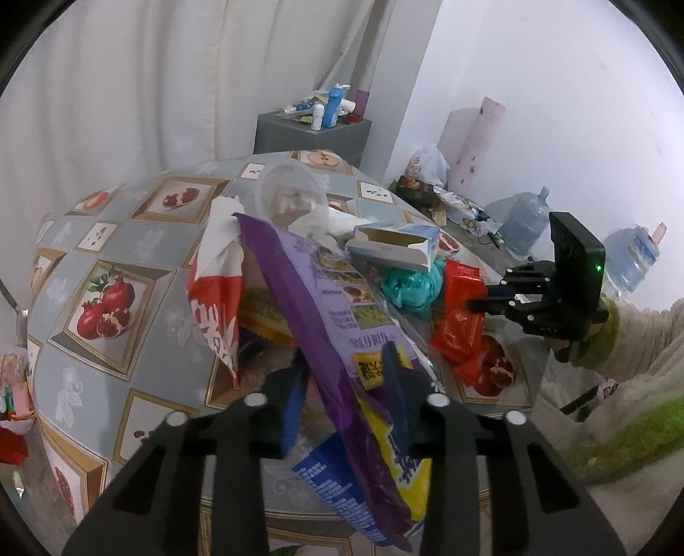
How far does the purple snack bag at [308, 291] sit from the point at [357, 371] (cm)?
approximately 4.5 cm
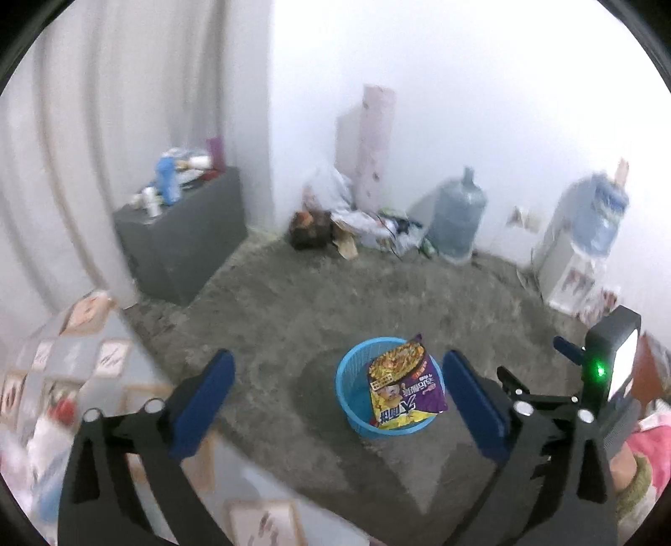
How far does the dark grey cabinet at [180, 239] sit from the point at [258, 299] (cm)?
approximately 38.0 cm
